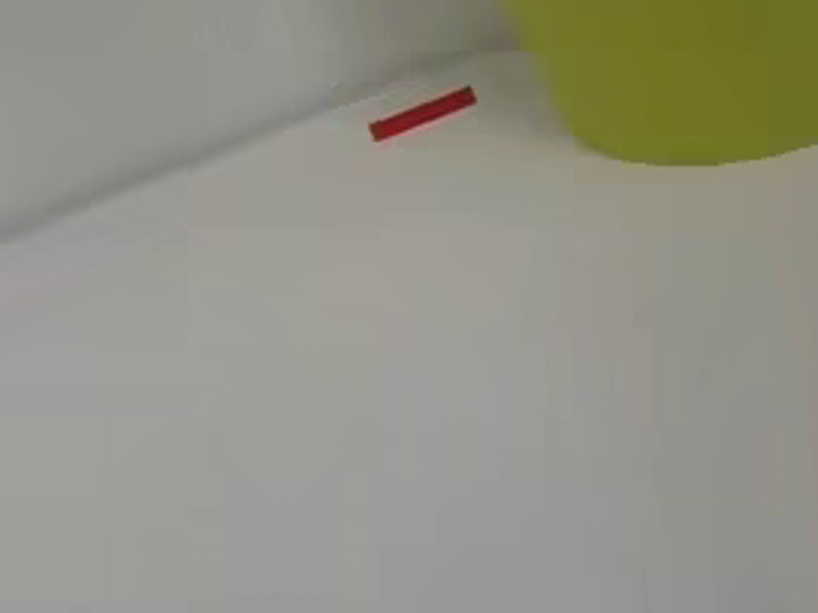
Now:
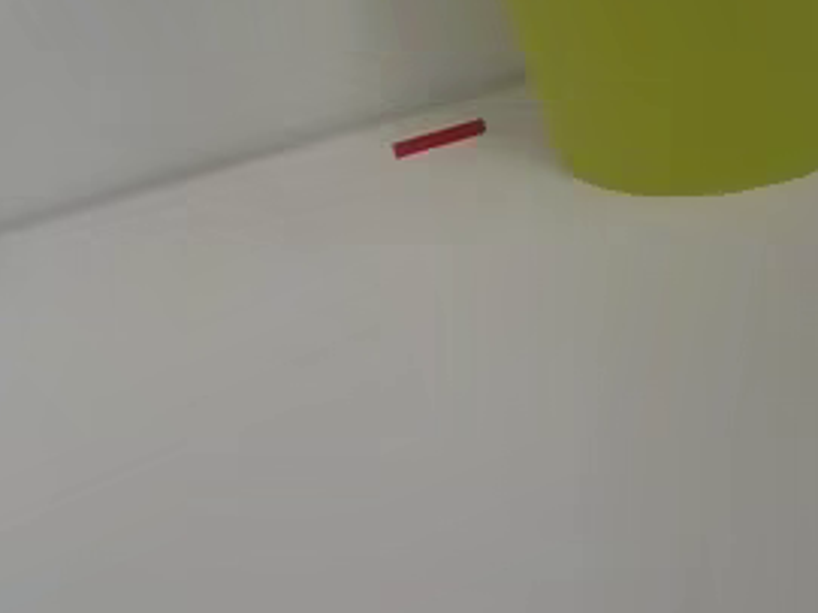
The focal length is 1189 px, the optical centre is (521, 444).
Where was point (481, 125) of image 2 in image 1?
[470, 95]
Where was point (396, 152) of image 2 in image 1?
[375, 133]
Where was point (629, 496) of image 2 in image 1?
[707, 567]
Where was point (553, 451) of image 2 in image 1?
[604, 508]
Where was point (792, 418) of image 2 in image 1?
out of view
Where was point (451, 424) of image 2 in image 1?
[472, 478]
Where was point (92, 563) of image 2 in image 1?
out of view
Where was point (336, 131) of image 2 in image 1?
[303, 115]
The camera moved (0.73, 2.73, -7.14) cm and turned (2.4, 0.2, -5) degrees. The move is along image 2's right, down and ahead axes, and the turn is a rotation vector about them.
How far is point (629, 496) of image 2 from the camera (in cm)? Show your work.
In image 1: (707, 567)
Lens distortion: small
Corrected for the turn = (707, 567) rotated by (-2.4, -0.2, 5) degrees = (690, 633)
Disparity in y = 633 - 496 = 137 px
Pixels from centre = 633 - 444 = 189 px
Depth = (focal length * move down - pixels from centre * move ahead) / disparity = (1189 * 2.73 - 189 * (-7.14)) / 137 = (3245.97 - (-1349.46)) / 137 = 4595.43 / 137 = 33.5 cm
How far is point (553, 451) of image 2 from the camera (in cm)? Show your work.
In image 1: (604, 508)
Lens distortion: small
Corrected for the turn = (604, 508) rotated by (-2.4, -0.2, 5) degrees = (592, 565)
Disparity in y = 565 - 451 = 114 px
Pixels from centre = 565 - 444 = 121 px
Depth = (focal length * move down - pixels from centre * move ahead) / disparity = (1189 * 2.73 - 121 * (-7.14)) / 114 = (3245.97 - (-863.94)) / 114 = 4109.91 / 114 = 36.1 cm
